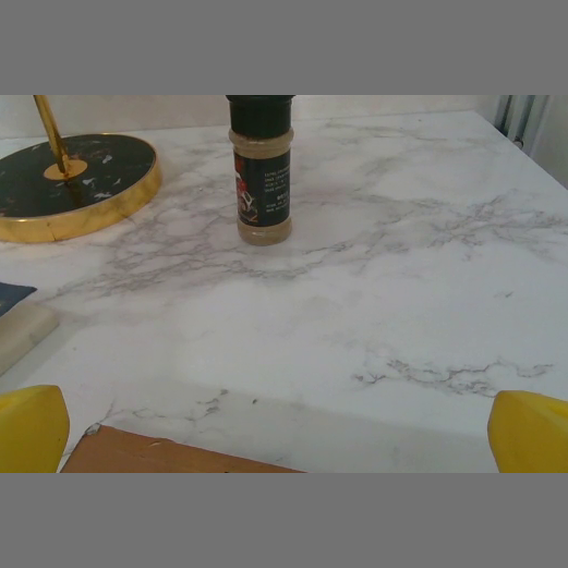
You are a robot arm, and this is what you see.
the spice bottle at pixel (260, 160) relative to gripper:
left by 1.1 centimeters, then up by 1.0 centimeters, then forward by 18.9 centimeters
